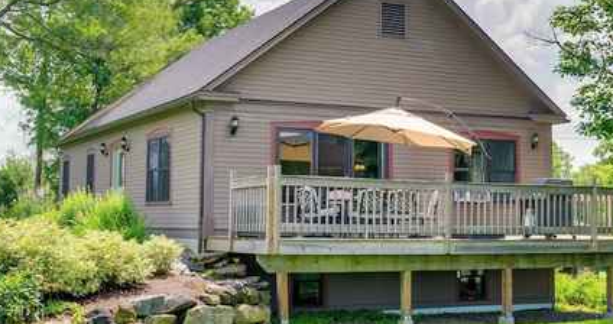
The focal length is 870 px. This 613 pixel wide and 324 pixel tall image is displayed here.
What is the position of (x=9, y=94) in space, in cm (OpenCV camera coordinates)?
(-1222, -277, 3613)

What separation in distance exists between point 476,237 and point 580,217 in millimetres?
1780

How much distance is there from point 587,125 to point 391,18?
422 centimetres

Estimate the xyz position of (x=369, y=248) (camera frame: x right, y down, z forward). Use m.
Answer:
(0.94, 1.29, 13.12)

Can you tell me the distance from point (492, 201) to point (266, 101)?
424 centimetres

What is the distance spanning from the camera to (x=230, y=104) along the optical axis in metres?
14.9

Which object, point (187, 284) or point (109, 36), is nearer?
point (187, 284)

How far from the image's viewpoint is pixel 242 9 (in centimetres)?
4127

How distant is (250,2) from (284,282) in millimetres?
32508

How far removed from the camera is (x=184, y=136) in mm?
15838

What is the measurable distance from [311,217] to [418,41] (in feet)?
17.9

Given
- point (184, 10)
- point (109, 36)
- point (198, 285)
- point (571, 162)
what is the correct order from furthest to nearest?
point (571, 162) > point (184, 10) > point (109, 36) > point (198, 285)

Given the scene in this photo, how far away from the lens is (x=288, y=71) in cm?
1549

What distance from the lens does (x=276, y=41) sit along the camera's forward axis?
14979 mm

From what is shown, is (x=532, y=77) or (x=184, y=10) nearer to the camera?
(x=532, y=77)

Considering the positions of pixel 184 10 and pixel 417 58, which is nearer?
pixel 417 58

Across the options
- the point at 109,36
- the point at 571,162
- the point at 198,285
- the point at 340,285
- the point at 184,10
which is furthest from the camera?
the point at 571,162

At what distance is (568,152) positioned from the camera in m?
64.5

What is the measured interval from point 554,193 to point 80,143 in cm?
1412

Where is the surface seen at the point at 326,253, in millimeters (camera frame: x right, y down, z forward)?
(286, 1339, 12790)

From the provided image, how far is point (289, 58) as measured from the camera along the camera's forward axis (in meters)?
15.5

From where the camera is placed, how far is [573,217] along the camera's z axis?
14541mm

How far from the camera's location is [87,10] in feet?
88.1
